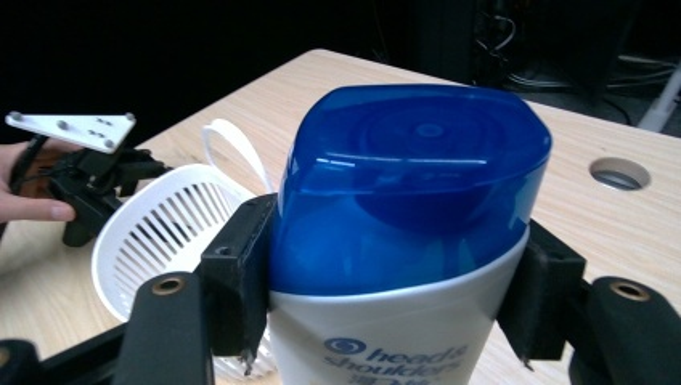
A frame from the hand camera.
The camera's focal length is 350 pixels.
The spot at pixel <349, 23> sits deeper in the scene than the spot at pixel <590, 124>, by 1072 mm.
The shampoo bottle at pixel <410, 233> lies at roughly 62 mm from the camera.
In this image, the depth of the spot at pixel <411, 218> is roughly 61 mm.
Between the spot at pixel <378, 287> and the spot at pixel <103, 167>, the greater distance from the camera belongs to the spot at pixel <103, 167>.
